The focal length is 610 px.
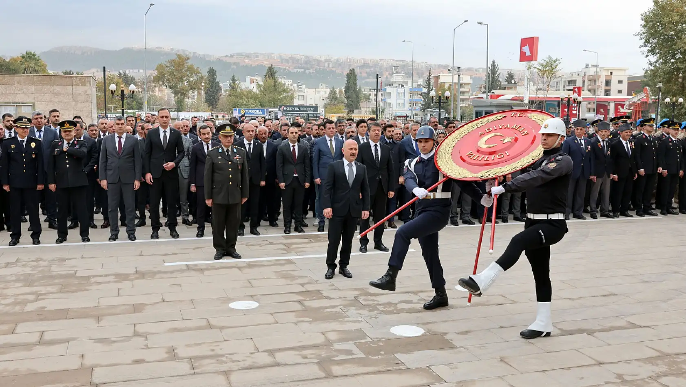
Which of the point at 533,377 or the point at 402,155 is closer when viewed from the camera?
the point at 533,377

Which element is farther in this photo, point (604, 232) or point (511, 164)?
point (604, 232)

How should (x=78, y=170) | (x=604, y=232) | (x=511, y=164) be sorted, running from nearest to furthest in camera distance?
1. (x=511, y=164)
2. (x=78, y=170)
3. (x=604, y=232)

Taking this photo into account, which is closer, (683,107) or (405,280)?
(405,280)

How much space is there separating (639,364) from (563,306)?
175cm

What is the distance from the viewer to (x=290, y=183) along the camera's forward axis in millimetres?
11352

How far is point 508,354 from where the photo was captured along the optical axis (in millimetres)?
5359

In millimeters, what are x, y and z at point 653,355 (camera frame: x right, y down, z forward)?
(2705, 1414, 5348)

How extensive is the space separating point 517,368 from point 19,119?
10071mm

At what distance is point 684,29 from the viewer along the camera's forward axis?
3372 cm

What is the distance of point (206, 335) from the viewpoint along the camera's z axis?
227 inches

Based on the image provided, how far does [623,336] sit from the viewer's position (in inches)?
231

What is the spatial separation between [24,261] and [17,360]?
4232mm

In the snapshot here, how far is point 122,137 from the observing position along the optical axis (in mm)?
10664

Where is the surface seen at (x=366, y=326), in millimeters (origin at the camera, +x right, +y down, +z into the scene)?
(236, 1315, 6090)

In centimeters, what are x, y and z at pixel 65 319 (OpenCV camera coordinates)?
(-282, 128, 625)

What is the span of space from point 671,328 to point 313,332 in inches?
141

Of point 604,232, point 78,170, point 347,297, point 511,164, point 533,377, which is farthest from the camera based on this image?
point 604,232

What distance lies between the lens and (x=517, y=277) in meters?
8.16

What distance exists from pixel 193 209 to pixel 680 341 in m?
9.68

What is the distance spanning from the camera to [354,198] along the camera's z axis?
325 inches

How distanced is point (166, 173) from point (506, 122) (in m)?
6.58

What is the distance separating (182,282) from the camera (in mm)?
7777
